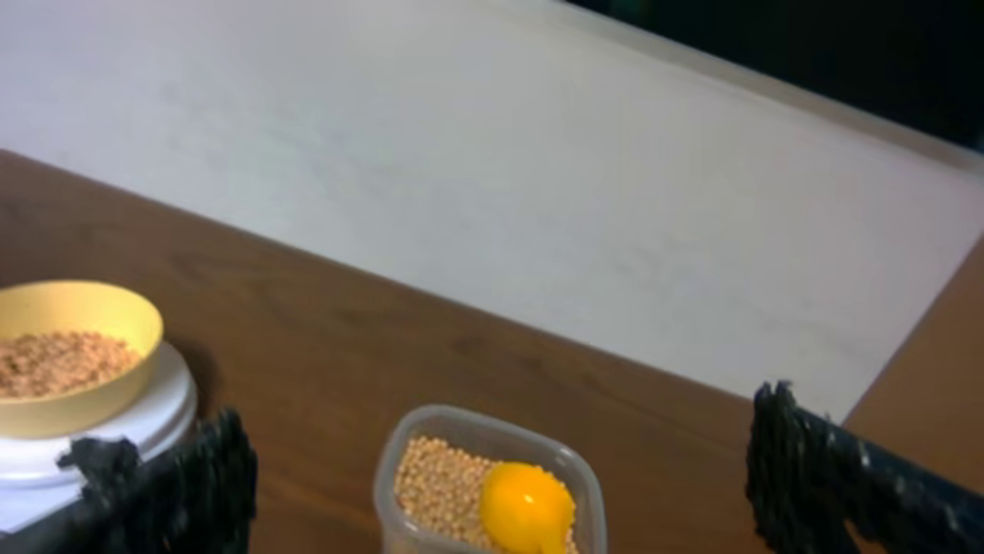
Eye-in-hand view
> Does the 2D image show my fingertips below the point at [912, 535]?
No.
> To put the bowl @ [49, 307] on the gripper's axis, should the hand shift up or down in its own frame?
It's down in the gripper's frame.
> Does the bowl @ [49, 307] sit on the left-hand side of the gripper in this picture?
yes
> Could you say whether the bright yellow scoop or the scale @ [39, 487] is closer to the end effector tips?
Go with the bright yellow scoop.
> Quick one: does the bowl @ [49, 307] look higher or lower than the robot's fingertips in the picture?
The bowl @ [49, 307] is higher in the picture.
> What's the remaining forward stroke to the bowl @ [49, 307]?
Roughly 9.4 inches.
